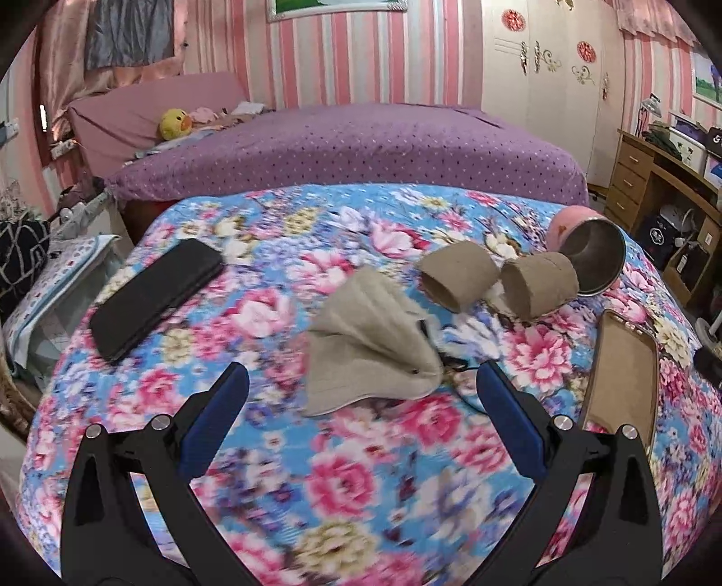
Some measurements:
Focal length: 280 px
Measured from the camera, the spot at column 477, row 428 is 0.130 metres away.
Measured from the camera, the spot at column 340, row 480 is 0.115 metres away.
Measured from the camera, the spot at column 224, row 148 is 0.860 metres away.
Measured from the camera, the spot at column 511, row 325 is 0.184 metres away.
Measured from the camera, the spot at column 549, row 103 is 1.521 metres away.
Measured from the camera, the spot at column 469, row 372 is 0.158 metres away.
